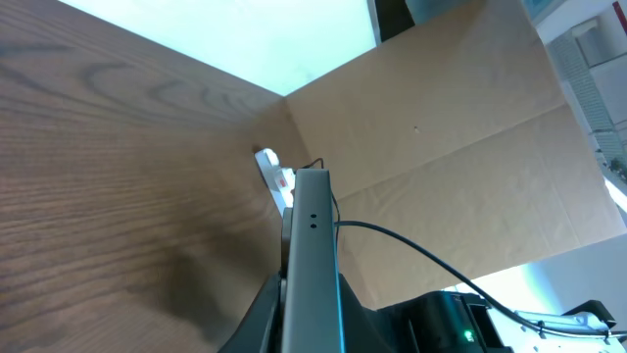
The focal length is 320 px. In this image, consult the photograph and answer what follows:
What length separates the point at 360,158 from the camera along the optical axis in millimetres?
1068

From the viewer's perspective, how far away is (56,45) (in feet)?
1.154

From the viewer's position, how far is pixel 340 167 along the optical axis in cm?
108.8

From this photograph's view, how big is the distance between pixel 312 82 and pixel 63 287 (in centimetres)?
95.5

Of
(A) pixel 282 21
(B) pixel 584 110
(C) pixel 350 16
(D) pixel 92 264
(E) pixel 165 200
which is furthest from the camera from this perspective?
(B) pixel 584 110

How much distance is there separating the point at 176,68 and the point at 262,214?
1.024 feet

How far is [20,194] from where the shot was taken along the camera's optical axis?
0.854 feet

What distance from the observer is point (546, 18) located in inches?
96.34

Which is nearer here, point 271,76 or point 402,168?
point 271,76

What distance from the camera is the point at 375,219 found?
1.064 m

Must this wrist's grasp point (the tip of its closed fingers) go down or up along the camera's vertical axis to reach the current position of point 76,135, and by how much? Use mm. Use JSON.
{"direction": "up", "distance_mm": 78}

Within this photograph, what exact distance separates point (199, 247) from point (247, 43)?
456 mm

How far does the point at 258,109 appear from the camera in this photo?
860 mm

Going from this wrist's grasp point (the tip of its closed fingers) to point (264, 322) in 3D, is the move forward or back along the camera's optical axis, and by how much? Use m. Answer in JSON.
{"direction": "back", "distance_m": 0.028}

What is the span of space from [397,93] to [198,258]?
82.3cm

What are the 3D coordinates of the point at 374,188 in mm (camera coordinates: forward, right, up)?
(1060, 194, -37)

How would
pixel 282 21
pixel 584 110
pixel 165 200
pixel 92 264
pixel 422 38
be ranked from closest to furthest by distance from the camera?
pixel 92 264, pixel 165 200, pixel 282 21, pixel 422 38, pixel 584 110

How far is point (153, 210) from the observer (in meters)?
0.383

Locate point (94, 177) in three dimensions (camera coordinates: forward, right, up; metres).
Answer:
(0.329, -0.231, 0.000)

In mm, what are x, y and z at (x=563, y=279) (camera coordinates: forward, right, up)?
(2285, 1795, -742)

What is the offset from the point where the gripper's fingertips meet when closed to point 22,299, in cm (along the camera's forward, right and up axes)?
(13.9, -21.7, -5.7)

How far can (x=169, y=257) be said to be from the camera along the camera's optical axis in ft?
1.237

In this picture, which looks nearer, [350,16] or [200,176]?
[200,176]

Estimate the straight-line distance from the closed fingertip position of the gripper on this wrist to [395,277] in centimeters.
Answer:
102.5

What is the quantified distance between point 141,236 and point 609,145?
356.2 cm

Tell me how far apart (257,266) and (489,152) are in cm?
78.8

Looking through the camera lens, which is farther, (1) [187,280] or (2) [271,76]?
(2) [271,76]
